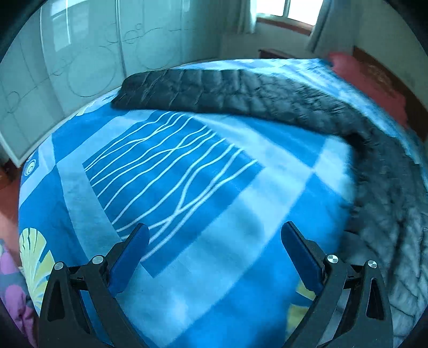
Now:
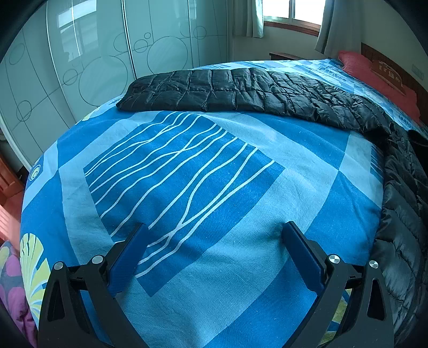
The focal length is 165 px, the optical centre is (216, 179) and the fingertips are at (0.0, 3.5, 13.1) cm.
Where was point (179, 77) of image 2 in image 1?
[172, 77]
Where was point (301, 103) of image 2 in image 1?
[284, 108]
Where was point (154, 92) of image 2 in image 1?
[148, 91]
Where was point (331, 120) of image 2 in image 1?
[310, 124]
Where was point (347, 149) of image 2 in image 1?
[323, 151]
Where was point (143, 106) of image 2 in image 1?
[138, 105]
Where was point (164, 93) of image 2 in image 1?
[157, 93]
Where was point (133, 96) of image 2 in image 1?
[128, 94]
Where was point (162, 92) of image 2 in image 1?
[156, 92]
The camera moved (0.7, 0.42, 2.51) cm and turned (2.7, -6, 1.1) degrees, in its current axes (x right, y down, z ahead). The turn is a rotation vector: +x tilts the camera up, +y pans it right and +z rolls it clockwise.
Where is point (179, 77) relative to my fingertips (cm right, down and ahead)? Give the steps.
Match in image 1: (172, 77)
Lens distortion: too large to triangulate
Estimated depth: about 25.6 cm
Right of the camera: about -6.7 cm
Down from the camera: about -18.7 cm
From the fingertips = (right, down, depth) - fingertips = (-6.7, -18.7, 25.6) - (0.0, 3.5, 13.1) = (-6.7, -22.2, 12.5) cm
Between the fingers? no
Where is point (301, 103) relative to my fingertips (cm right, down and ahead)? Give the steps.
Match in image 1: (284, 108)
Lens distortion: too large to triangulate
Estimated depth: about 19.6 cm
Right of the camera: about 12.3 cm
Down from the camera: about -10.8 cm
From the fingertips = (right, down, depth) - fingertips = (12.3, -10.8, 19.6) - (0.0, 3.5, 13.1) = (12.3, -14.3, 6.5) cm
Between the fingers? no
